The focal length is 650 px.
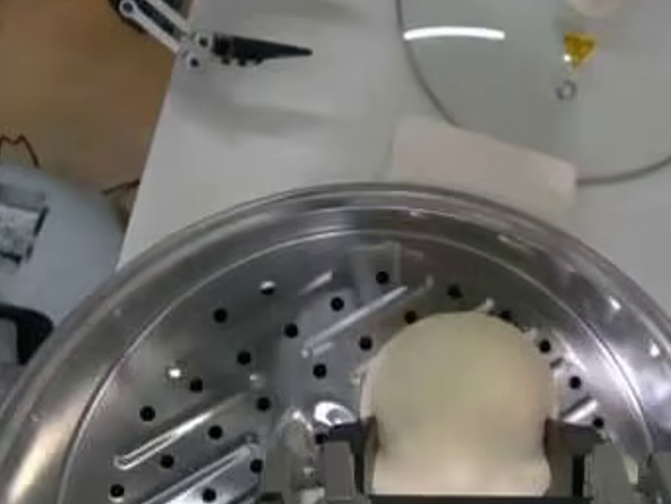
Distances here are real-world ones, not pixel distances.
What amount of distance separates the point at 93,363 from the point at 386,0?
1.164ft

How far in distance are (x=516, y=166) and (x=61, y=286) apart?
85.3 centimetres

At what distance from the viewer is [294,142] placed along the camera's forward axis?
489mm

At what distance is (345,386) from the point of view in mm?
305

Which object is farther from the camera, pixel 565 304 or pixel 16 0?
pixel 16 0

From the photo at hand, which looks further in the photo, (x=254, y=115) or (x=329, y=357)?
(x=254, y=115)

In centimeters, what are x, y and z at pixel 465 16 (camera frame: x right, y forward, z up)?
(10.0, 49.8, 17.9)

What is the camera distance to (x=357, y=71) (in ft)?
1.635

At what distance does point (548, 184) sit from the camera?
27.3 cm

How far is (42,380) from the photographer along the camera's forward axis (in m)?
0.246

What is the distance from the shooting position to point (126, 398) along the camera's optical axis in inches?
11.93

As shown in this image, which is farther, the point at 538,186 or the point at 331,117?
the point at 331,117

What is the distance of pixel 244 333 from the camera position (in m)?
0.308

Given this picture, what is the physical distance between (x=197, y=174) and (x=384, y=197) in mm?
265

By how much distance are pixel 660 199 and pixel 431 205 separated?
0.313 m

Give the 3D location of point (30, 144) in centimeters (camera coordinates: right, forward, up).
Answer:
(-53.9, 126.6, 19.0)

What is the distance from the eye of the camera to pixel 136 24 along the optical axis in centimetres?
45.7

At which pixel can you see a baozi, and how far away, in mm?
(457, 406), 228 mm
